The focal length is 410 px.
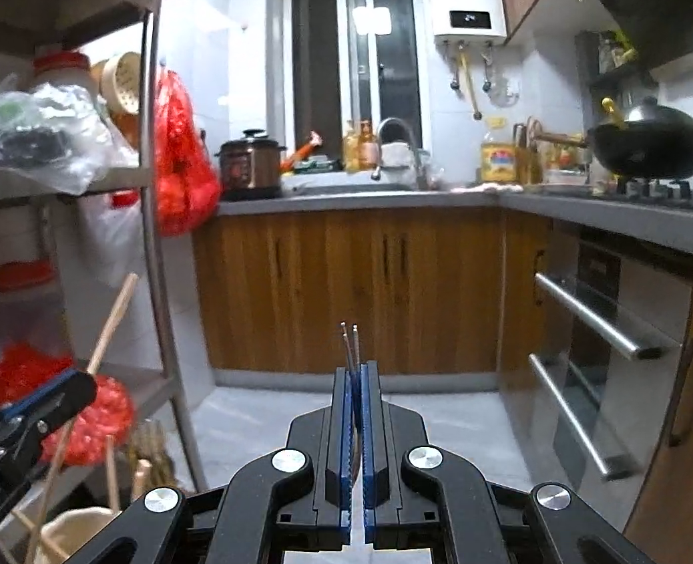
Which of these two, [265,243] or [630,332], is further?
[265,243]

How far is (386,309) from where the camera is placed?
151.8cm

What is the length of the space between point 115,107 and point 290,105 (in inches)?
47.51

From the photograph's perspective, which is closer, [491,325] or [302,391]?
[491,325]

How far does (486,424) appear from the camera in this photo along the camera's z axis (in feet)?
4.344

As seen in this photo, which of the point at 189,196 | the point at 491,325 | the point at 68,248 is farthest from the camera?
the point at 491,325

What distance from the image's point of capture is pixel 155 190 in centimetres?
73.6

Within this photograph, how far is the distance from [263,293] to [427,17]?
164.6 cm

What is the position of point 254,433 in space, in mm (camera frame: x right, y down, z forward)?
(-328, 537, 1372)

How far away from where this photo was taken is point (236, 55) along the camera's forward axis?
5.839 ft

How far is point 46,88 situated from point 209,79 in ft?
4.728

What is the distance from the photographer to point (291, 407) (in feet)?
5.056

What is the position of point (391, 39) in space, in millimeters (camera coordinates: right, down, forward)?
(232, -1287, 1911)

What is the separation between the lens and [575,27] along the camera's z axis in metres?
1.291

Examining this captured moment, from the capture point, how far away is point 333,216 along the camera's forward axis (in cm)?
147.0

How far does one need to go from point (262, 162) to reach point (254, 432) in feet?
3.430

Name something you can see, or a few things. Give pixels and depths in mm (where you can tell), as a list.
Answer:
- steel shelf rack [154, 236]: 743 mm
- stick [114, 317]
- holder [74, 527]: 186 mm
- counter [691, 230]: 327 mm
- black wok [651, 144]: 689 mm

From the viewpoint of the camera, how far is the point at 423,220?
1.426 metres
